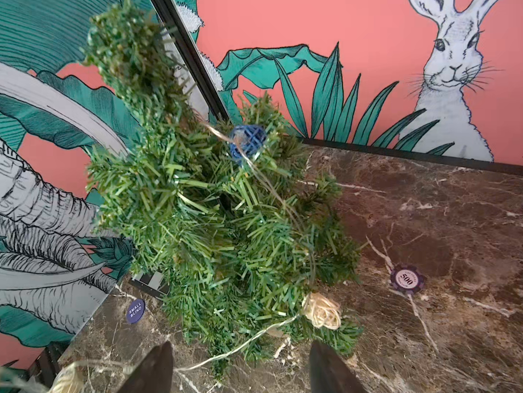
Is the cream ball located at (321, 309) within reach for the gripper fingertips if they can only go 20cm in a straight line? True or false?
true
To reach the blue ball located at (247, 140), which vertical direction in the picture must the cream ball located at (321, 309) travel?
up
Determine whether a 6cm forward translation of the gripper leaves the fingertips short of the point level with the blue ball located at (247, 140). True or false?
true
